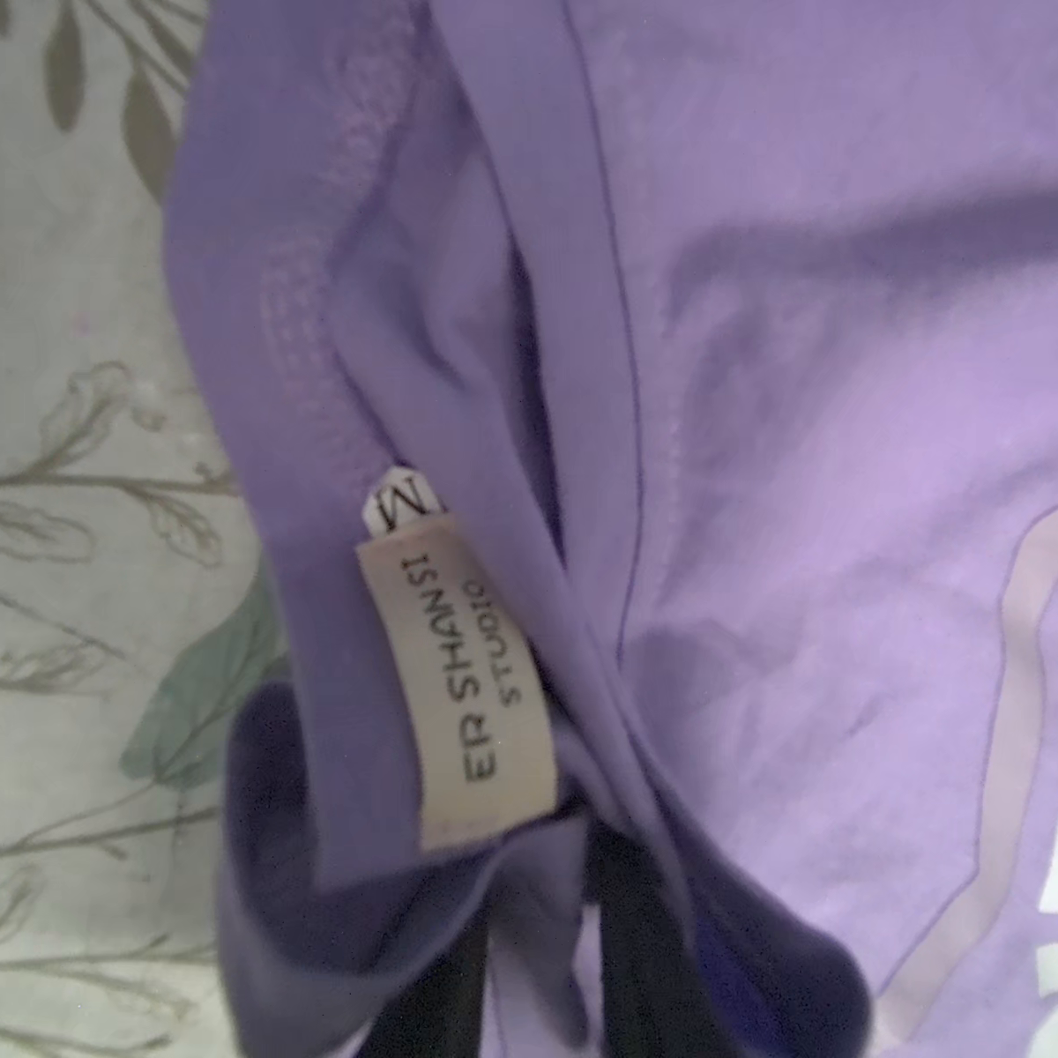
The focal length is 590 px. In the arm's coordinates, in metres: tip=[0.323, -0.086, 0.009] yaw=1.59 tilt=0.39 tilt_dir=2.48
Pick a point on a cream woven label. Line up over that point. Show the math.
Cream woven label: pixel (462, 648)
Where the gripper would land: (534, 863)
Error right in the picture ≈ -0.011 m
Error up in the picture ≈ 0.039 m
Picture right, in the arm's axes = (cos(yaw), sin(yaw)) = (cos(1.59), sin(1.59)) = (-0.019, 1.000)
Picture up, in the arm's axes = (-sin(yaw), cos(yaw)) = (-1.000, -0.019)
Move = error right × picture right + error up × picture up = -0.011 × (-0.019, 1.000) + 0.039 × (-1.000, -0.019) = (-0.039, -0.012) m
Goal = tip + move = (0.323, -0.086) + (-0.039, -0.012) = (0.284, -0.098) m
Distance to move = √((-0.039)² + (-0.012)²) = 0.041 m
Lined up already (within 0.02 m)? 0.041 ≥ 0.02, so no
